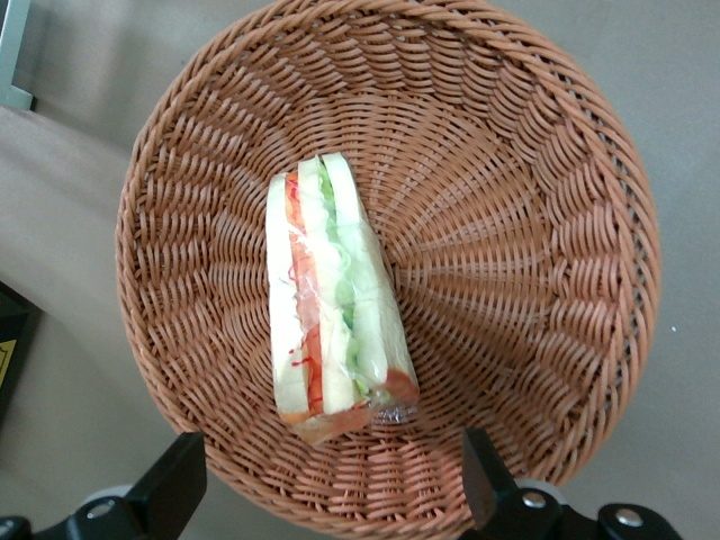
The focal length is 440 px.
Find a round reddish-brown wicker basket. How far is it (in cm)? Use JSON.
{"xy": [540, 248], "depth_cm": 24.6}
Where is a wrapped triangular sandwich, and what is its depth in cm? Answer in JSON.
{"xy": [329, 309], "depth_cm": 17.9}
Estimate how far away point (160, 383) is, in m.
0.266
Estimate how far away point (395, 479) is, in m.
0.259
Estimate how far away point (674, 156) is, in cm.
23.6
